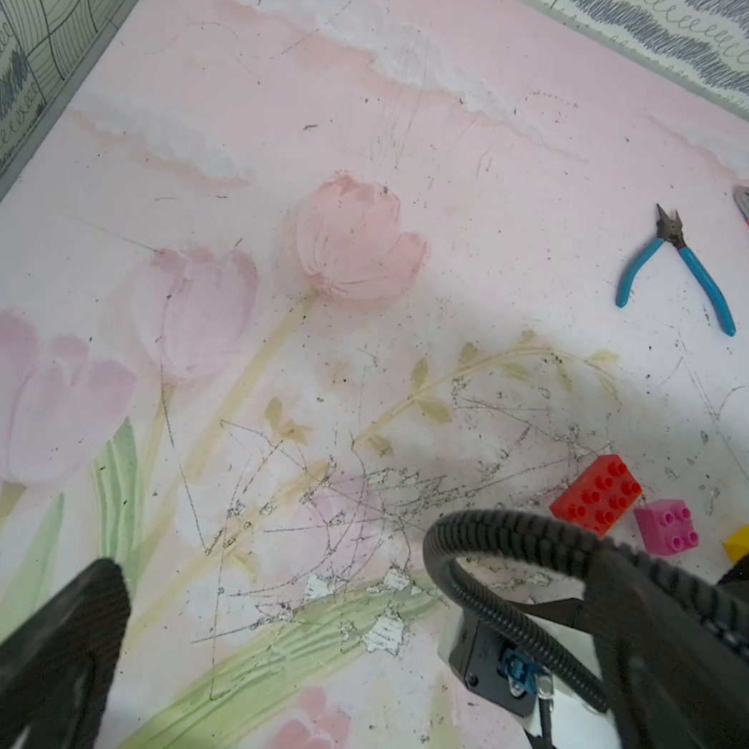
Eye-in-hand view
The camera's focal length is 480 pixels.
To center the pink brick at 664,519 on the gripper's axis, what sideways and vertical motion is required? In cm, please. It's 22.8 cm right and 20.0 cm down in the gripper's frame.
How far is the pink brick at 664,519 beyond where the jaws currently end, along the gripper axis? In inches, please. It's 7.5 in.
